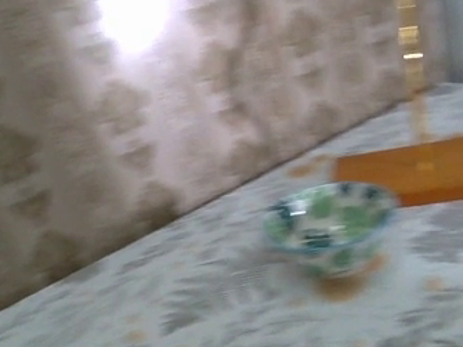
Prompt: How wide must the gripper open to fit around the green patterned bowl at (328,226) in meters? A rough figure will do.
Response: Roughly 0.11 m

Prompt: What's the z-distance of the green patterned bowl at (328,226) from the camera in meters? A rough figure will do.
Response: Roughly 0.55 m

